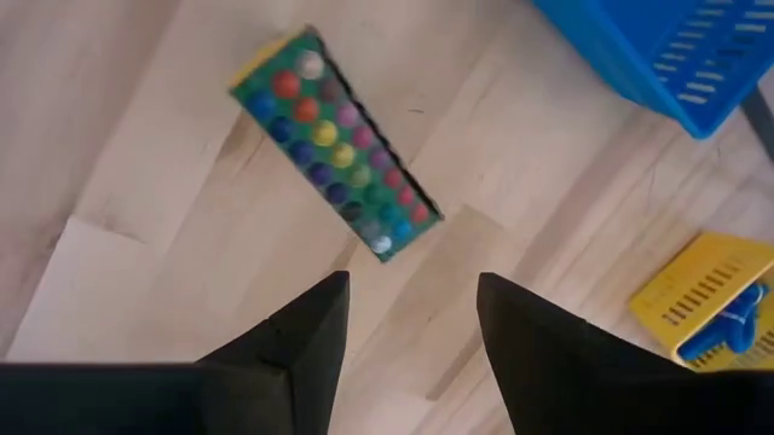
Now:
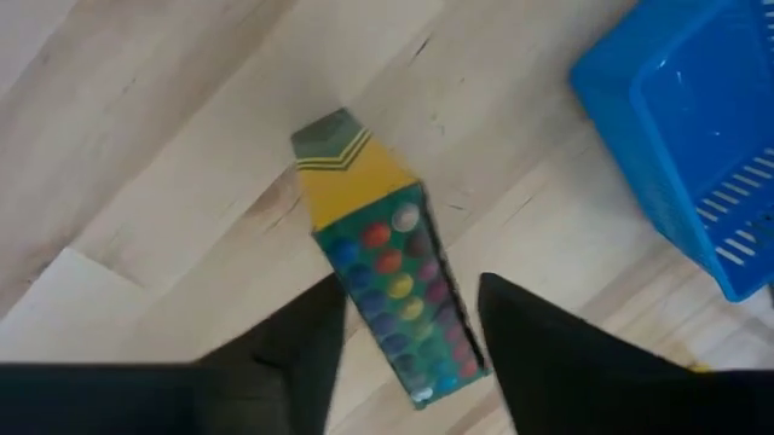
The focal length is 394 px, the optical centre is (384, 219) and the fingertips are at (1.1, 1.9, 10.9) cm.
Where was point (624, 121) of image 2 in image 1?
out of view
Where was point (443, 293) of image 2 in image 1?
[371, 140]
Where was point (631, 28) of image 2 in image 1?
out of view
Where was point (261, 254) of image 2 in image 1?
[245, 191]
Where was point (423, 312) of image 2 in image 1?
[356, 159]
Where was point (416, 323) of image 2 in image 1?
[352, 170]
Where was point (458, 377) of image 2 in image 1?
[412, 223]
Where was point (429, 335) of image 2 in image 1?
[369, 181]
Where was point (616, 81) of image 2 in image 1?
out of view
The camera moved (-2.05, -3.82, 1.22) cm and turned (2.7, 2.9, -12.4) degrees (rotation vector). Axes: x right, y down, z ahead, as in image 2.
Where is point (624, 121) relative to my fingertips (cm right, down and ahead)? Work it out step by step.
In image 1: out of view, so can't triangulate
Estimated depth ≈ 16.2 cm
Right of the camera = (x − centre x) × depth ÷ focal length = (624 − 384) × 16.2 ÷ 394 = 9.9 cm
Down from the camera = (y − centre y) × depth ÷ focal length = (121 − 219) × 16.2 ÷ 394 = -4.0 cm
From the fingertips = (right, down, depth) − fingertips = (9.9, -4.0, 16.2) − (1.1, 1.9, 10.9) = (8.8, -5.9, 5.3) cm
Between the fingers? no
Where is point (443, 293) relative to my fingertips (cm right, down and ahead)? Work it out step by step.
In image 1: (371, 140)
Lens distortion: small
Without the rotation = (371, 140) rotated by (-2.7, -2.9, 12.4) degrees = (367, 156)
Shift in y = 156 − 293 = -137 px
Pixels from centre = 156 − 219 = -63 px
Depth = (focal length × move down − pixels from centre × move ahead) ÷ shift = (394 × (-3.82) − (-63) × 1.22) ÷ (-137) = (-1505.08 − (-76.86)) ÷ (-137) = -1428.22 ÷ (-137) = 10.4 cm
Right of the camera = (x − centre x) × depth ÷ focal length = (443 − 384) × 10.4 ÷ 394 = 1.6 cm
Down from the camera = (y − centre y) × depth ÷ focal length = (293 − 219) × 10.4 ÷ 394 = 2.0 cm
From the fingertips = (right, down, depth) − fingertips = (1.6, 2.0, 10.4) − (1.1, 1.9, 10.9) = (0.5, 0.1, -0.5) cm
Between the fingers? yes
